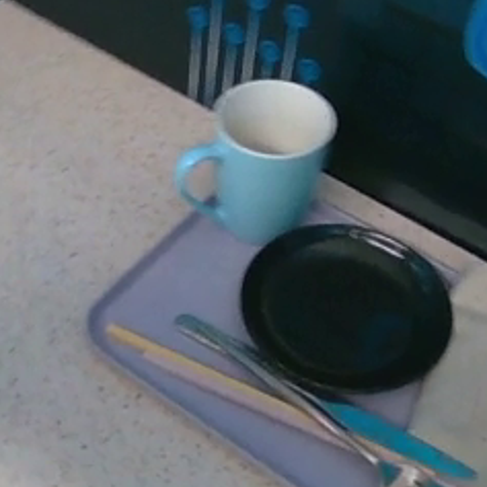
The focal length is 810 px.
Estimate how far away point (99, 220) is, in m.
0.650
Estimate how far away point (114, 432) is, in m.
0.538
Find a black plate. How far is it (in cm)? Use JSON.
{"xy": [342, 303], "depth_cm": 58.0}
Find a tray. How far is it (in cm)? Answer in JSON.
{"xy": [192, 272], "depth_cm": 61.2}
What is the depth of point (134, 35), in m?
0.744
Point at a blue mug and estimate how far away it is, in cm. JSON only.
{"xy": [274, 126], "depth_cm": 59.4}
